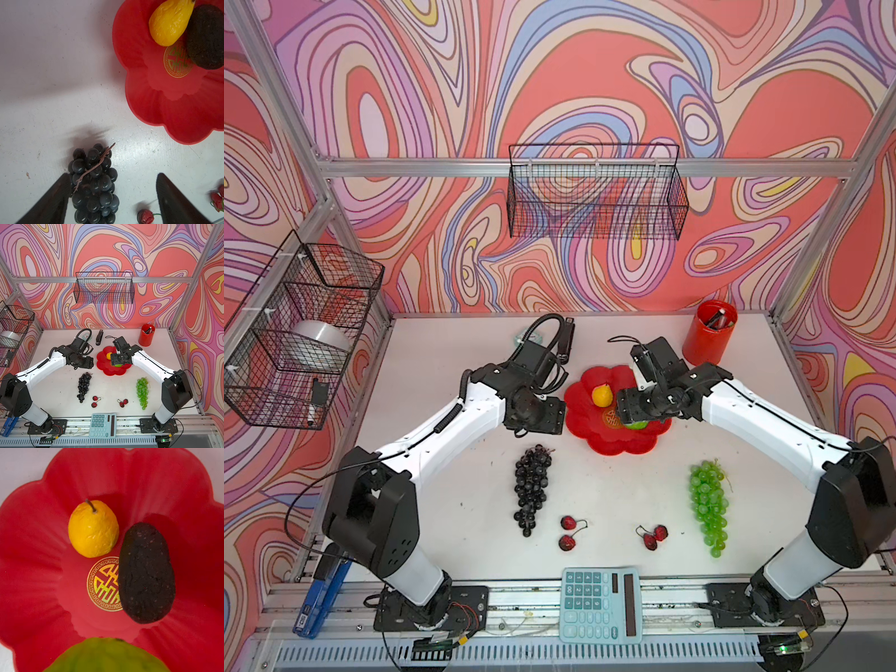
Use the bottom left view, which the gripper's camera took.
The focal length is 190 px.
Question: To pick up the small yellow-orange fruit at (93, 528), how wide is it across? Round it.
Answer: ~0.05 m.

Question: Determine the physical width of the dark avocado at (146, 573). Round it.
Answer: ~0.05 m.

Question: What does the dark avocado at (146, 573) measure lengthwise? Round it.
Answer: ~0.09 m.

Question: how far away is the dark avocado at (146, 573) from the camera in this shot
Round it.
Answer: ~0.17 m.

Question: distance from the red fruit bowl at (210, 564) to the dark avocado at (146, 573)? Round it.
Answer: ~0.07 m.

